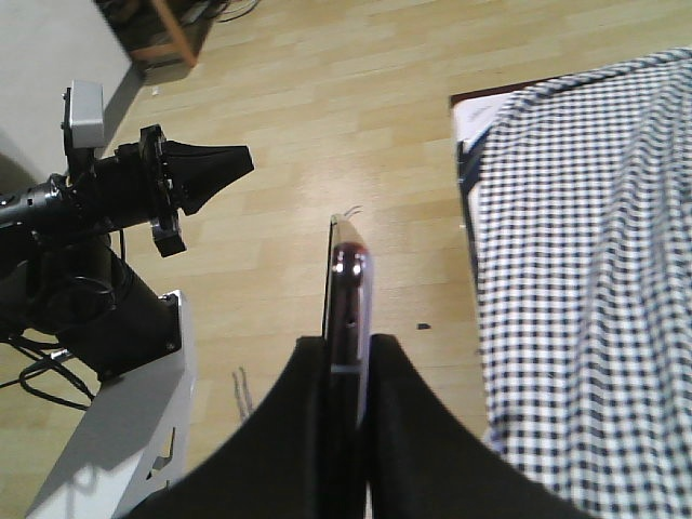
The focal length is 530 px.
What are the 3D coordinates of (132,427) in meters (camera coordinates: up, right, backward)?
(-0.174, -0.204, -0.510)

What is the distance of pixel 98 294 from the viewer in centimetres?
44.0

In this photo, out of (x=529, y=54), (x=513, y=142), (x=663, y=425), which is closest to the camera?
(x=663, y=425)

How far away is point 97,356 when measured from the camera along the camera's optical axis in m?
0.510

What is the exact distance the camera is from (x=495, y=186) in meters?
0.978

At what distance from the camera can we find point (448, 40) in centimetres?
232.4

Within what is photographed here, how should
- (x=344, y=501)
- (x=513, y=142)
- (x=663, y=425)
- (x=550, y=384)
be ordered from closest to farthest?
(x=344, y=501) → (x=663, y=425) → (x=550, y=384) → (x=513, y=142)

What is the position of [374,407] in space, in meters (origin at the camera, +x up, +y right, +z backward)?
(-0.028, 0.005, -0.092)

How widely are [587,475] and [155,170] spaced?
58.4cm

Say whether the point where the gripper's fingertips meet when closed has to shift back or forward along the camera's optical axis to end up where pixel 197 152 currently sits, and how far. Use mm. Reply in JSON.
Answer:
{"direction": "forward", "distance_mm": 343}

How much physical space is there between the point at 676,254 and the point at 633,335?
15.1 centimetres

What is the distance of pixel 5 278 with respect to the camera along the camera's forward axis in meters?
0.420

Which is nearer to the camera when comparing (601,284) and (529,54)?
(601,284)

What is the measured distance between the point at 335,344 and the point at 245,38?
3.023m

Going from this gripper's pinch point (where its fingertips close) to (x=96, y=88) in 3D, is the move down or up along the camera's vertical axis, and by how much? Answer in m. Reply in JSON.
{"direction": "up", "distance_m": 0.150}

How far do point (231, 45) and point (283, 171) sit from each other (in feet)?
3.900

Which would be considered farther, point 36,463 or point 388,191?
point 388,191

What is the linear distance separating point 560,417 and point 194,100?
2.315 metres

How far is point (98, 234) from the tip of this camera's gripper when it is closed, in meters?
0.382

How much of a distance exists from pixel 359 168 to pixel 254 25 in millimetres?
1482

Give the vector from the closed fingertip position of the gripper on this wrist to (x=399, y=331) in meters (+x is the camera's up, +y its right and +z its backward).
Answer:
(-0.205, 0.139, -1.315)

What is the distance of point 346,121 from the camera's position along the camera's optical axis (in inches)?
83.80

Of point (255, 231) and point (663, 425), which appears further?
point (255, 231)

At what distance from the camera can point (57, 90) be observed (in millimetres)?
2215

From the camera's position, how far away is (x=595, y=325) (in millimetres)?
736

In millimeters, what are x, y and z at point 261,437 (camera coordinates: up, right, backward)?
(-27, -12, -75)

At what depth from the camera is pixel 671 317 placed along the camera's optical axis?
0.716m
